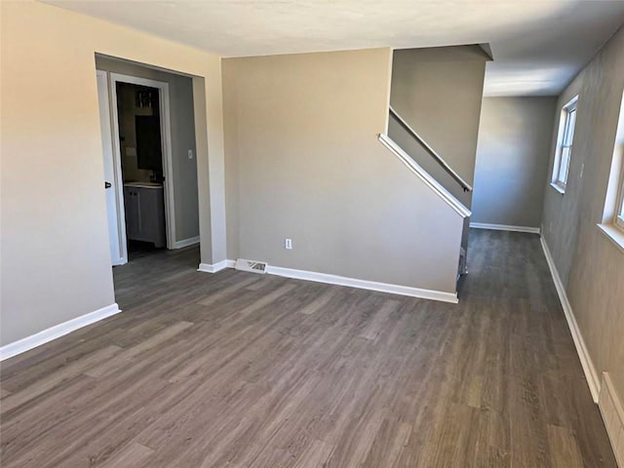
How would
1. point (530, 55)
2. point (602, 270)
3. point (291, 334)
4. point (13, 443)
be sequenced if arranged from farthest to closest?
point (530, 55)
point (291, 334)
point (602, 270)
point (13, 443)

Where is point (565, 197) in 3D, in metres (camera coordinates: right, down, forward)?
(2.84, -0.41, 4.71)

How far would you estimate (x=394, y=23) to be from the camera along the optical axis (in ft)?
9.76

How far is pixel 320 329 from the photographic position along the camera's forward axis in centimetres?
328

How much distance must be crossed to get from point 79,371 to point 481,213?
6897mm

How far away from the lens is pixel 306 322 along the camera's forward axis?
339 centimetres

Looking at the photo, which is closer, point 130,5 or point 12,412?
point 12,412

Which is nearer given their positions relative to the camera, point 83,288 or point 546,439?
point 546,439

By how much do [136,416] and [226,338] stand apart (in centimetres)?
96

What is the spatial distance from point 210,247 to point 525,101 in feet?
19.0

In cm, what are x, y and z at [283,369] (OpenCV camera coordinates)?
(-18, 86, 268)

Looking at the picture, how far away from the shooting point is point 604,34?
3.09 m

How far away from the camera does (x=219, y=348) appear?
9.60 ft

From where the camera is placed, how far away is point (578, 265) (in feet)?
11.2

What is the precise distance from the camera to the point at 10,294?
2703 mm

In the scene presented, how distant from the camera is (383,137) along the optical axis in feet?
12.7

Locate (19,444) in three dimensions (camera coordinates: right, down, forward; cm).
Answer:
(-137, 98, 196)

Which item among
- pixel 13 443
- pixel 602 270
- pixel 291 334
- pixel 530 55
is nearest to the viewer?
pixel 13 443

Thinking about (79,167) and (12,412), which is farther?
(79,167)

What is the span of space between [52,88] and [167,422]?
2.29 metres

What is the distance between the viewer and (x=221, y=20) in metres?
3.01

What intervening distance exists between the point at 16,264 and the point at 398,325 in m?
2.74

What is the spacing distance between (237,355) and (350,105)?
2.47 metres
